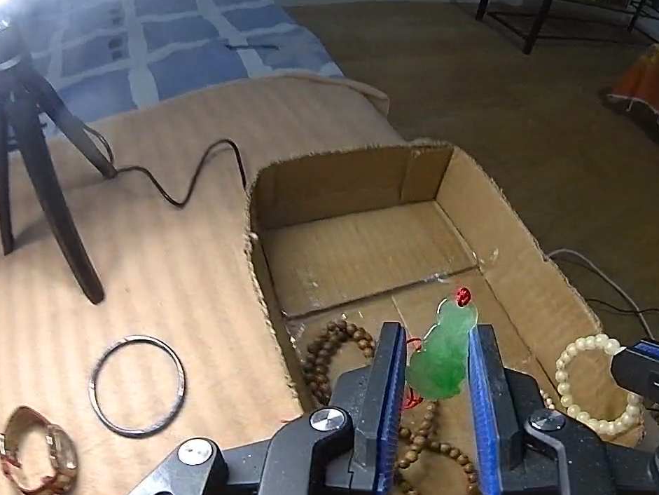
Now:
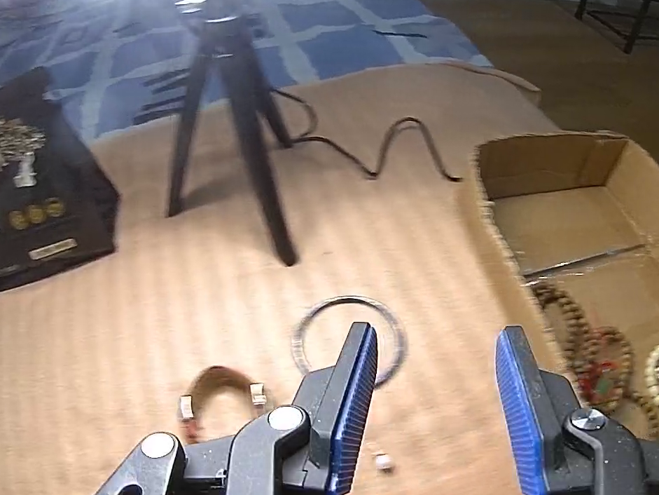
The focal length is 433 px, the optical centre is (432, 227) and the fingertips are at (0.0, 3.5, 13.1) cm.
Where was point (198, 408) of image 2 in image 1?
[15, 446]
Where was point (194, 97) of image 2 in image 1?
[0, 141]
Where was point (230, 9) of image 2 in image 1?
[11, 54]
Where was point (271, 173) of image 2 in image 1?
[69, 212]
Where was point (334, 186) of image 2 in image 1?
[141, 218]
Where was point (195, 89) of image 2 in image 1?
out of view
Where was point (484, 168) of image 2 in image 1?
[268, 193]
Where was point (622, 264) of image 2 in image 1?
[444, 291]
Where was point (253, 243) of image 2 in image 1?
[66, 281]
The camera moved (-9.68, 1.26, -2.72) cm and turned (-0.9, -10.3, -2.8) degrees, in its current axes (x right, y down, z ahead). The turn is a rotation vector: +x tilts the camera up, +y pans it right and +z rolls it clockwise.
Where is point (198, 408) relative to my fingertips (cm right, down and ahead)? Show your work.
In image 1: (15, 446)
Lens distortion: too large to triangulate
Depth by eye ≈ 21.9 cm
Right of the camera ≈ -14.3 cm
Down from the camera ≈ 11.1 cm
From the fingertips = (right, down, depth) − fingertips = (-14.3, 11.1, 21.9) − (0.0, 3.5, 13.1) = (-14.3, 7.6, 8.8) cm
Between the fingers? no
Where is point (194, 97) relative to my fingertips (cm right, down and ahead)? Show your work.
In image 1: (0, 141)
Lens distortion: too large to triangulate
Depth by eye ≈ 25.7 cm
Right of the camera ≈ -16.5 cm
Down from the camera ≈ -8.9 cm
From the fingertips = (right, down, depth) − fingertips = (-16.5, -8.9, 25.7) − (0.0, 3.5, 13.1) = (-16.5, -12.4, 12.6) cm
Between the fingers? no
